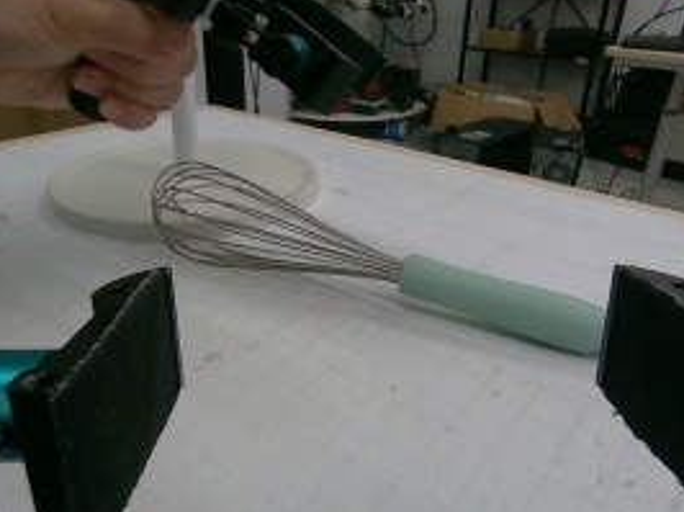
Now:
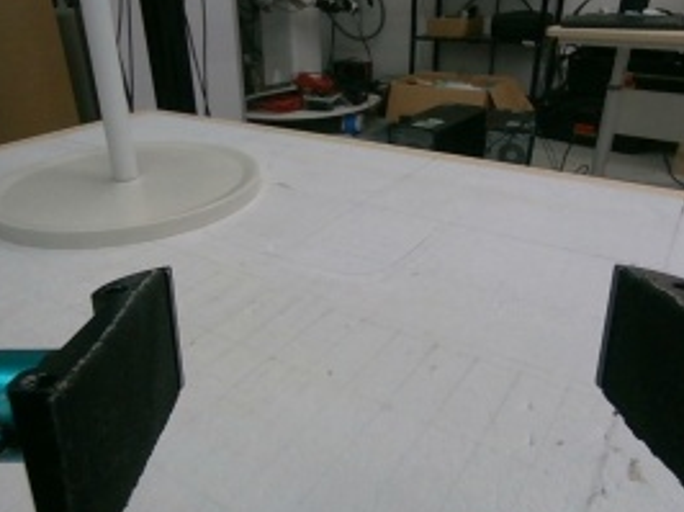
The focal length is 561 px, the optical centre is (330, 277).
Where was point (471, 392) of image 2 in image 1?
[537, 422]
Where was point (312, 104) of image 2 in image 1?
[357, 107]
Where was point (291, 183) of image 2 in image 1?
[350, 191]
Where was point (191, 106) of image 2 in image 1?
[241, 102]
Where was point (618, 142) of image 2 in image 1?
[668, 168]
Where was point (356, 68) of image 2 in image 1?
[403, 74]
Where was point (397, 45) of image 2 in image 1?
[447, 53]
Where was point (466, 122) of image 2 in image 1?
[513, 136]
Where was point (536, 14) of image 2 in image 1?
[592, 31]
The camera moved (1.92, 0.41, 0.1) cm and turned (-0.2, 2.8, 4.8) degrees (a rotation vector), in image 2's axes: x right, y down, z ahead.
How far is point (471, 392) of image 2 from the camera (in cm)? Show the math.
Same point in image 1: (537, 422)
Lens distortion: small
Without the rotation = (537, 422) rotated by (0.2, -2.8, -4.8) degrees = (517, 401)
Disparity in x = 517 - 471 = 46 px
Pixels from centre = 517 - 330 = 187 px
Depth = (focal length × move right - pixels from centre × move ahead) / disparity = (561 × 1.92 - 187 × 0.1) / 46 = (1077.12 - 18.7) / 46 = 1058.42 / 46 = 23.0 cm
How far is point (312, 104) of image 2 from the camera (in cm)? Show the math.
Same point in image 1: (357, 107)
Lens distortion: small
Without the rotation = (357, 107) rotated by (0.2, -2.8, -4.8) degrees = (315, 104)
Disparity in x = 315 - 312 = 3 px, too small to triangulate
Estimated depth ≈ 294.5 cm
